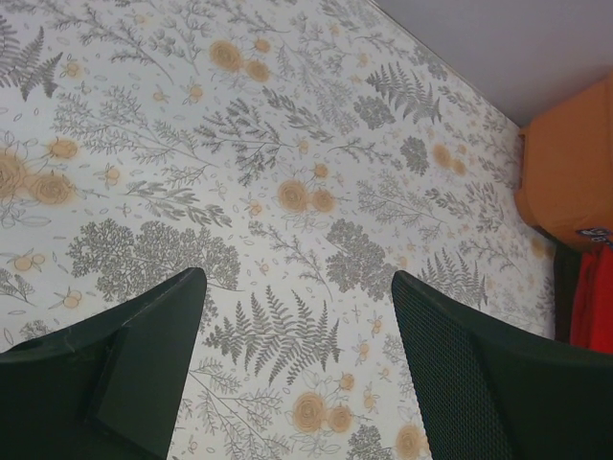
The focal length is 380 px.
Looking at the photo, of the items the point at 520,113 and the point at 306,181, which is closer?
the point at 306,181

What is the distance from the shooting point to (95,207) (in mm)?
336

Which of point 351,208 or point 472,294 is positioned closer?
point 351,208

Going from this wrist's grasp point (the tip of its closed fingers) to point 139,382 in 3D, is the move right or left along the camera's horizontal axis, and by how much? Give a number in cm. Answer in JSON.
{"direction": "left", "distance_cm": 3.8}

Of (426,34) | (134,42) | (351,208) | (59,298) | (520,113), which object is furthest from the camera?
(520,113)

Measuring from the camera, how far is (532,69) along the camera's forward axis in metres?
0.653

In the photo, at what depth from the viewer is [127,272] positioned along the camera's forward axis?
0.338m

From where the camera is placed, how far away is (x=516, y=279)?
619 mm

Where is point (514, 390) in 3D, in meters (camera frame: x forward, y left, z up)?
(0.064, -0.037, -0.027)

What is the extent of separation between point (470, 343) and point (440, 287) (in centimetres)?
47.8

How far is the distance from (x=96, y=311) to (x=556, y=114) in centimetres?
76.2

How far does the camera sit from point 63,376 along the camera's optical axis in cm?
6.3

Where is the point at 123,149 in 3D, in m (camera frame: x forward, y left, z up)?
(0.358, 0.169, 0.081)

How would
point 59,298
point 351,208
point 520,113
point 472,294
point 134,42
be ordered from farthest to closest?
point 520,113 → point 472,294 → point 351,208 → point 134,42 → point 59,298

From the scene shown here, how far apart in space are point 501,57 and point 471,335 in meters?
0.726

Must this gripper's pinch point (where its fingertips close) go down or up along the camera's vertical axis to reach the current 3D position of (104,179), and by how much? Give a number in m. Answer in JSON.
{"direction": "up", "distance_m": 0.068}

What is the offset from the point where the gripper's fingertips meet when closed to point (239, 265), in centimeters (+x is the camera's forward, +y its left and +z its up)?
(24.2, 6.0, -1.6)

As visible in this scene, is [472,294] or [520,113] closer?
[472,294]

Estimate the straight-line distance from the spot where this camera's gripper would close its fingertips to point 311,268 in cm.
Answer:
28.5

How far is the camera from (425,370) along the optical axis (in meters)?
0.109

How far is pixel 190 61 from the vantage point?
0.413 meters

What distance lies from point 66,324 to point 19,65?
23.2 centimetres

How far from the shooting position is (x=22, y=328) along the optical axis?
0.293m

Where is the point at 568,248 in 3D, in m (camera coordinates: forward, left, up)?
(0.676, -0.490, -0.027)

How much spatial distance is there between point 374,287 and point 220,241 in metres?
0.203

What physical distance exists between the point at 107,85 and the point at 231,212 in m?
0.171

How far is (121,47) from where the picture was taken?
1.240 feet
